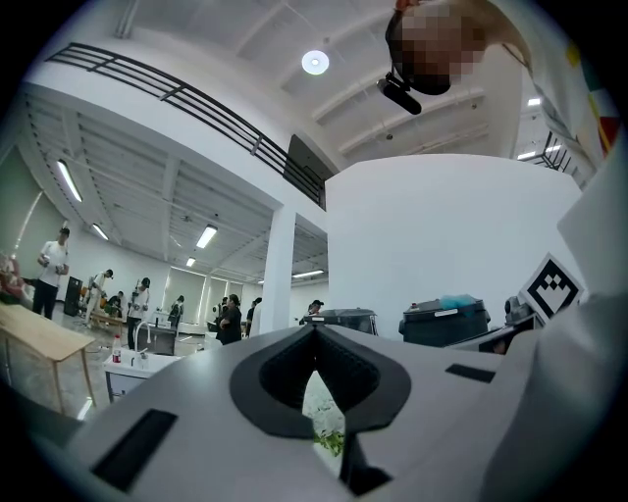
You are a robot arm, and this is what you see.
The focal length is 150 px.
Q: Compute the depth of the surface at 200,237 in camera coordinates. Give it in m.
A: 2.43 metres or so.
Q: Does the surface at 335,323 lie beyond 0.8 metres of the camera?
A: Yep.
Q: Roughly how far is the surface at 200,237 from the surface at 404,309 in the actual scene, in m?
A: I'd say 3.44 metres.
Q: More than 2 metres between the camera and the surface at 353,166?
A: Yep.
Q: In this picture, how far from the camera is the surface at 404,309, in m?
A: That's 1.47 metres.
